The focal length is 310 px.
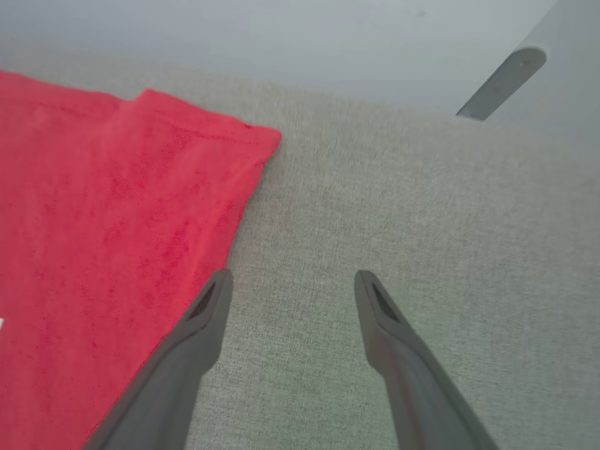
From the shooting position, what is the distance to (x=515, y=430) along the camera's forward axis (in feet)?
0.595

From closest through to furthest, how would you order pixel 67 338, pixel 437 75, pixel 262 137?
1. pixel 67 338
2. pixel 262 137
3. pixel 437 75

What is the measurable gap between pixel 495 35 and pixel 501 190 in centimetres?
17.9

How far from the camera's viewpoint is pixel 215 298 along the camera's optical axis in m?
0.091

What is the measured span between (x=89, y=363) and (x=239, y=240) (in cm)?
10.3

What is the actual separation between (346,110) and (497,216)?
12.7cm

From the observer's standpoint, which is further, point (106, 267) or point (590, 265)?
point (590, 265)

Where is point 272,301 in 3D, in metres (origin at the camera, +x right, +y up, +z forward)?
(-0.016, -0.044, 0.177)

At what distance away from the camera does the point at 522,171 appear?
0.742 feet

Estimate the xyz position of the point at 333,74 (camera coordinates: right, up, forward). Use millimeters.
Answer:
(39, 175, 355)

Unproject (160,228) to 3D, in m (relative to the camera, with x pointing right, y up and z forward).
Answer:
(-0.084, -0.002, 0.181)

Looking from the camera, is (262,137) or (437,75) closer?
(262,137)

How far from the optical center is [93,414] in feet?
0.498

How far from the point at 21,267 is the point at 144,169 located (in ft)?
0.289

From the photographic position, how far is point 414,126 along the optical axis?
8.75 inches

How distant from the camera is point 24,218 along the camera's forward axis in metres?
0.172

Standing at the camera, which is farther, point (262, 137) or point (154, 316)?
point (262, 137)

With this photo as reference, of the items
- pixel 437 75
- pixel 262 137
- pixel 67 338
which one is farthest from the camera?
pixel 437 75

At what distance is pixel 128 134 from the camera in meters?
0.196

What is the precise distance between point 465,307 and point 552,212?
10.3cm

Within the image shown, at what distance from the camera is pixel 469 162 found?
22.1cm

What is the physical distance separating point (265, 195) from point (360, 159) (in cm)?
6.9

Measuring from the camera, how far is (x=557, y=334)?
19.9cm
